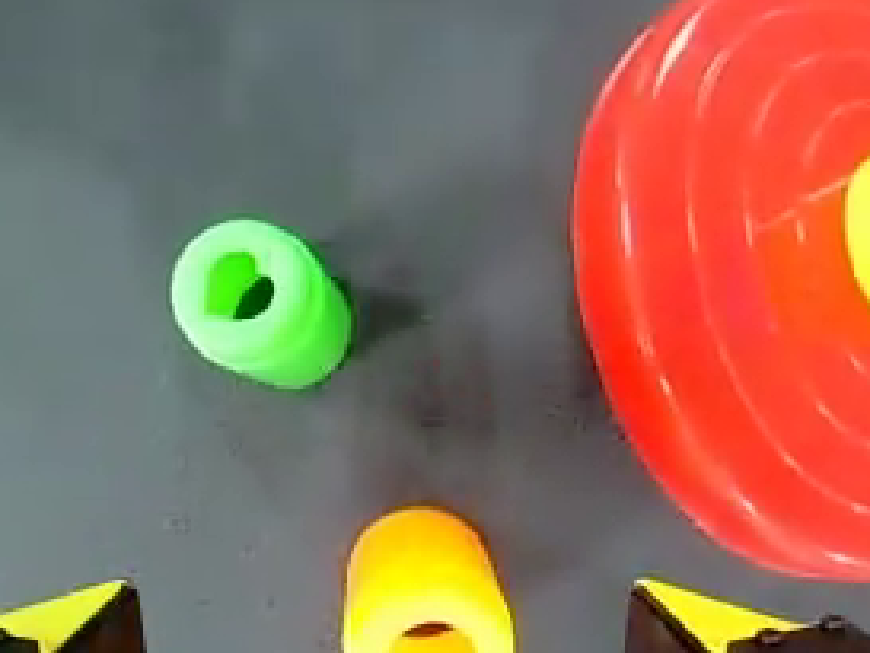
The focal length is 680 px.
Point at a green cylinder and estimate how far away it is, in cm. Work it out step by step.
Pixel: (237, 269)
Opposite edges: (210, 358), (313, 254)
Size in pixels = √((313 − 210)² + (358 − 254)²) = 146 px
Physical size ≈ 2.3 cm
Depth = focal length × physical size / size in pixels = 680 × 2.3 / 146 = 10.7 cm
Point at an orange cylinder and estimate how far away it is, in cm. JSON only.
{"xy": [428, 635], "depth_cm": 9.9}
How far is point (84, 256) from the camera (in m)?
0.153
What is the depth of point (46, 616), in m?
0.083
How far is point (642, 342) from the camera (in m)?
0.131
